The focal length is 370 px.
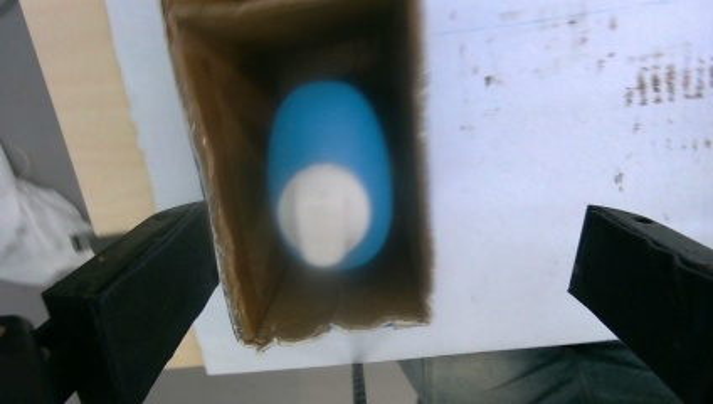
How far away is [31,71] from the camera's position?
0.937 m

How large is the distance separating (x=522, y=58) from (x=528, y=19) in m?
0.029

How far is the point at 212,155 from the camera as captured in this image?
0.163 meters

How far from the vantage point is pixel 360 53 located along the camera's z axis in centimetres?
29.2

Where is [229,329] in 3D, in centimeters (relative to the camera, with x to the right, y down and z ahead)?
(-12.7, 12.6, 36.2)

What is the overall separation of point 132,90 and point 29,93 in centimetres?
94.1

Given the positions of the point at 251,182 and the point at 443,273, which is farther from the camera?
the point at 443,273

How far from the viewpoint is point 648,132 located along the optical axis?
0.304 meters

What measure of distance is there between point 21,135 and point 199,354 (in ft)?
3.341

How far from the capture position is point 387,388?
108.5 cm

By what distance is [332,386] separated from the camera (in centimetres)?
121.9

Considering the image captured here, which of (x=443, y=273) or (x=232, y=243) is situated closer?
(x=232, y=243)

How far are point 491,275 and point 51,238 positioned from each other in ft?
3.855

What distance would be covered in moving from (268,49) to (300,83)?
0.164 feet

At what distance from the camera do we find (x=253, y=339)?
7.37 inches

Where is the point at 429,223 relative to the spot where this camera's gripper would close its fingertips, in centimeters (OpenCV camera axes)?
(5.6, 1.1, 21.5)

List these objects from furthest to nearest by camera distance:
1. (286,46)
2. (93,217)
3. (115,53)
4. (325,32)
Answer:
1. (93,217)
2. (115,53)
3. (286,46)
4. (325,32)

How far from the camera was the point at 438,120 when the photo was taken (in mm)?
306

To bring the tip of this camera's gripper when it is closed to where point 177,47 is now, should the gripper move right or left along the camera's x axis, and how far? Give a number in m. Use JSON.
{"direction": "left", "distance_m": 0.081}

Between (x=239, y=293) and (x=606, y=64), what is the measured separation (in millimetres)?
322

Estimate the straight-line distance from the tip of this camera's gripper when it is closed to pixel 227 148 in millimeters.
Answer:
107

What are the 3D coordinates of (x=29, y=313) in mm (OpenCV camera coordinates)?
(-1016, 346, 1125)

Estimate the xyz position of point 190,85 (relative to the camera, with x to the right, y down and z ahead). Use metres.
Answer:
(-0.068, -0.048, 0.149)

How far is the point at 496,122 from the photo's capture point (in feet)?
1.001

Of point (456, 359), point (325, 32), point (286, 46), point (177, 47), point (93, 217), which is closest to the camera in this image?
point (177, 47)

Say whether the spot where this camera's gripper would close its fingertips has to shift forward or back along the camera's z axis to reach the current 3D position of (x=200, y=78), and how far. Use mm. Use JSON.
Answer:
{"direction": "forward", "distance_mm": 46}

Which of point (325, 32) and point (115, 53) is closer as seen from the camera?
point (325, 32)
